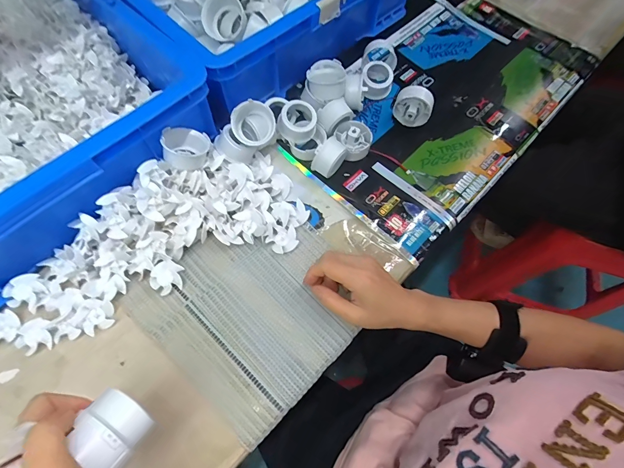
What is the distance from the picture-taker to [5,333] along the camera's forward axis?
1.167 ft

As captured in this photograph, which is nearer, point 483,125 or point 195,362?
point 195,362

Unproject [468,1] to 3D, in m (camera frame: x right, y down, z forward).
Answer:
(0.297, -0.441, 0.616)

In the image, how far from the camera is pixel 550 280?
115.3 centimetres

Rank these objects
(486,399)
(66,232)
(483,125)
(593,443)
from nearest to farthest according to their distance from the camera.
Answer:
(593,443)
(486,399)
(66,232)
(483,125)

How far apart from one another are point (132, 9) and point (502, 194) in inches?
28.93

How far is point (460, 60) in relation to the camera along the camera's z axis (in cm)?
56.3

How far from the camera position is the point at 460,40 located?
1.915ft

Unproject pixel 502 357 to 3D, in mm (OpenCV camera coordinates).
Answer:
(204, 133, 349)

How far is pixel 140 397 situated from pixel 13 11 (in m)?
0.53

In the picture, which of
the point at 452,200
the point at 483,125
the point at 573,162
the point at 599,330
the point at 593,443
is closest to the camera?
the point at 593,443

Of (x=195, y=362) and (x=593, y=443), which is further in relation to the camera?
(x=195, y=362)

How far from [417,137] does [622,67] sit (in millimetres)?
605

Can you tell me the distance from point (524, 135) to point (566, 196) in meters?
0.29

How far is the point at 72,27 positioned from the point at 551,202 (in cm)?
88.8

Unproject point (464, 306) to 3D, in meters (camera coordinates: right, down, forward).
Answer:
(0.170, 0.081, 0.362)

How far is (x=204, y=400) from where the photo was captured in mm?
343

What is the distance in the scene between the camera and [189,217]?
0.39m

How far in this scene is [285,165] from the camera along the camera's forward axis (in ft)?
1.52

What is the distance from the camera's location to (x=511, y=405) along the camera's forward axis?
0.729 ft

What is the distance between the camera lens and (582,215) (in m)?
0.65

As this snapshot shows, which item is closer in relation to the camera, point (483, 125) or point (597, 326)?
point (597, 326)

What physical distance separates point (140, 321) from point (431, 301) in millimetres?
332
